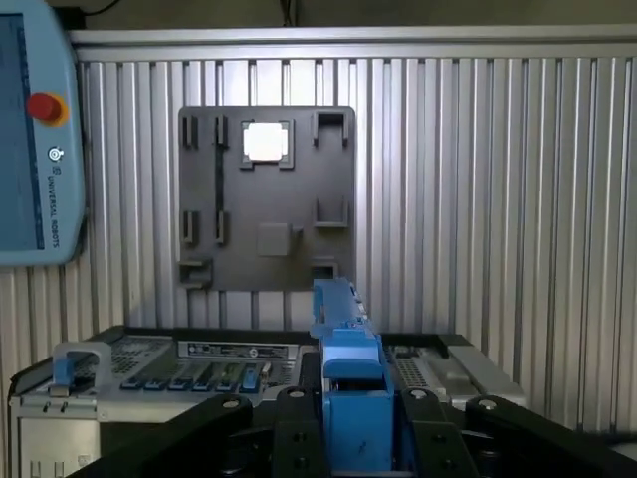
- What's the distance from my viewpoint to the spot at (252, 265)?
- It's roughly 46.5 cm from the lens.
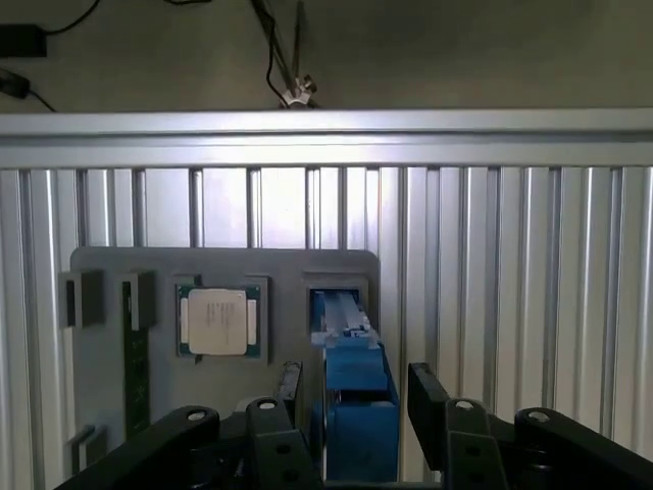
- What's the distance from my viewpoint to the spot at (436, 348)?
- It's roughly 26.9 cm from the lens.
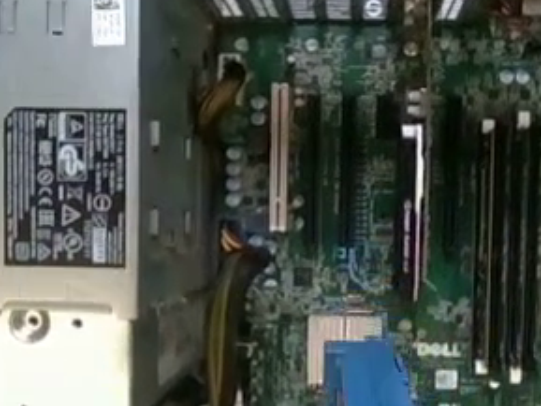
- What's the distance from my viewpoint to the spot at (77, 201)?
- It's roughly 30.9 cm from the lens.
